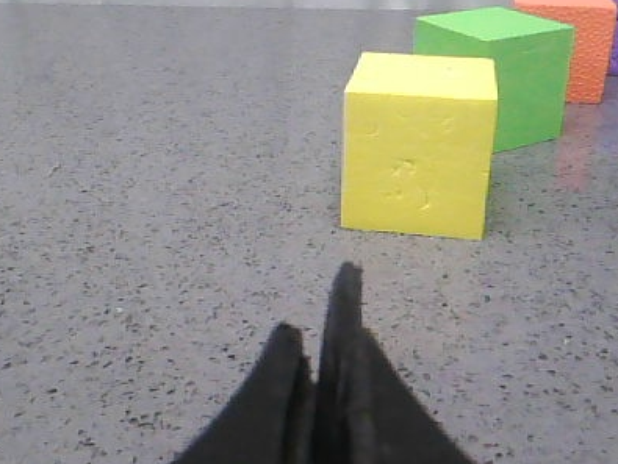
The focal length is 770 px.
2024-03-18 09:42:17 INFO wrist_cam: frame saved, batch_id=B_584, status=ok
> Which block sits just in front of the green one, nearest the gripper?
The yellow block
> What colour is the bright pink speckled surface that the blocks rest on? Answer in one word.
Grey
> Given the yellow cube at (420, 144) and point (512, 36), return the one farther from the camera.
point (512, 36)
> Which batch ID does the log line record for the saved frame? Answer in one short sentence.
The batch ID is B_584.
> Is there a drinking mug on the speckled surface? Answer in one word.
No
